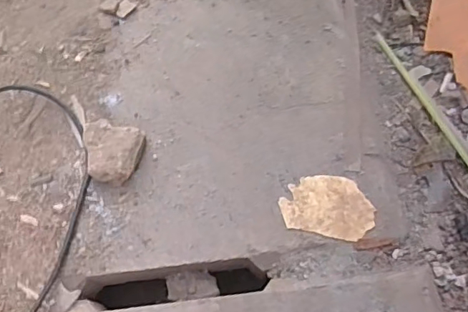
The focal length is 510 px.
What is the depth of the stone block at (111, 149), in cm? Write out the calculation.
Edges: (105, 120), (105, 183)
Real size ≈ 7.1 cm
Size in pixels = 183 − 120 = 63 px
Distance from the camera = focal length × real size / size in pixels = 510 × 7.1 / 63 = 57.5 cm
